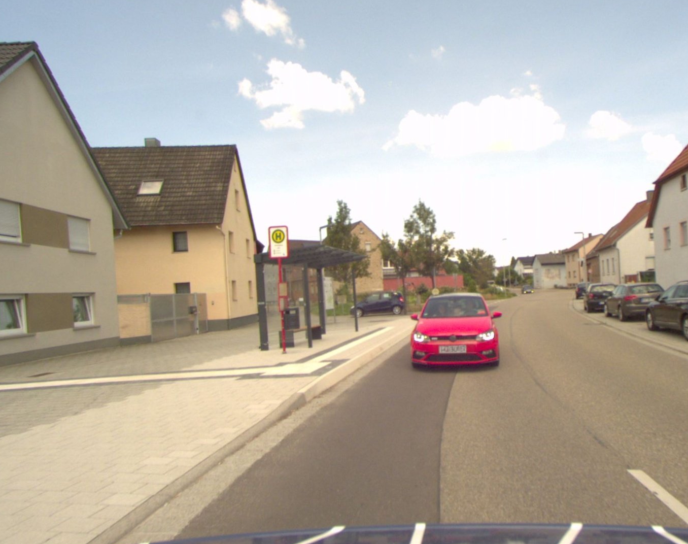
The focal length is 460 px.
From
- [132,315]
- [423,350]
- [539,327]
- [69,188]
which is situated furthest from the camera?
[132,315]

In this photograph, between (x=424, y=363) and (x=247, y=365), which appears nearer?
(x=424, y=363)

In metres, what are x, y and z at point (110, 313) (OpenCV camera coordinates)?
(-8.08, 1.55, 18.27)

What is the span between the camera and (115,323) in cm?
1847

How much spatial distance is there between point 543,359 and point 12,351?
542 inches

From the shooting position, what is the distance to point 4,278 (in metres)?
14.0

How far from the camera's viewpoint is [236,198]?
28.5 metres

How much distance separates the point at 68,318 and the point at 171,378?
7870 millimetres

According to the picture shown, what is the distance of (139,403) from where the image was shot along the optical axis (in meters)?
7.72

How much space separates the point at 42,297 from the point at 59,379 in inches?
173

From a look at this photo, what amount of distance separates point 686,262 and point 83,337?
24.8m

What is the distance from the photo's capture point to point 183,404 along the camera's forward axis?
7287 millimetres

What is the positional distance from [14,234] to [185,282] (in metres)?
10.5

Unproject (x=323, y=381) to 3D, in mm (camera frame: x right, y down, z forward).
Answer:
(-251, 1835, 7775)

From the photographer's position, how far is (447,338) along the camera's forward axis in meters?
8.62

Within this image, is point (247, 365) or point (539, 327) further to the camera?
point (539, 327)

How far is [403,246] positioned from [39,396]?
2072cm

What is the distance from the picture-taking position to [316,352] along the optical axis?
1205 cm

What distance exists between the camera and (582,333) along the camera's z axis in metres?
13.4

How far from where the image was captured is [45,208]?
51.4 ft

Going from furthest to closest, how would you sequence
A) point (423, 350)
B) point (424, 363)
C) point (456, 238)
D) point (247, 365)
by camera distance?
point (456, 238)
point (247, 365)
point (424, 363)
point (423, 350)

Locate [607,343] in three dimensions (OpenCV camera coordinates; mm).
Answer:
(6929, 1858, 10972)

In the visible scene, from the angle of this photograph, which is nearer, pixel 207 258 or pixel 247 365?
pixel 247 365
